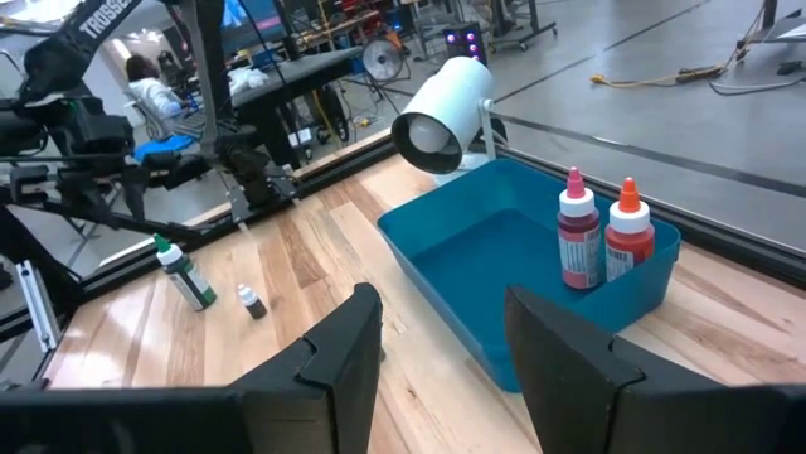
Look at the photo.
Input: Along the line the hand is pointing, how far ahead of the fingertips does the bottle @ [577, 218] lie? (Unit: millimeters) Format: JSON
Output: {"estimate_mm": 235}
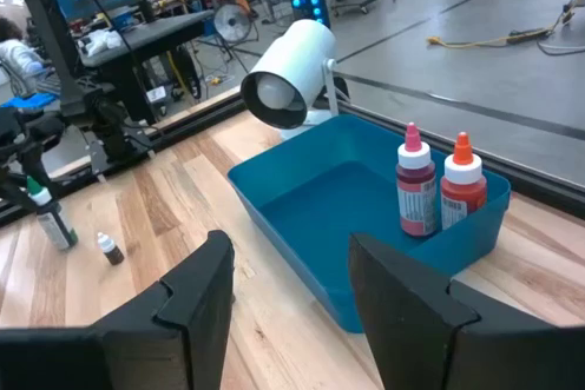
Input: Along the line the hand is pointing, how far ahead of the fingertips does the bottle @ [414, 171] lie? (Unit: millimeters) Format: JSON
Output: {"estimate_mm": 236}
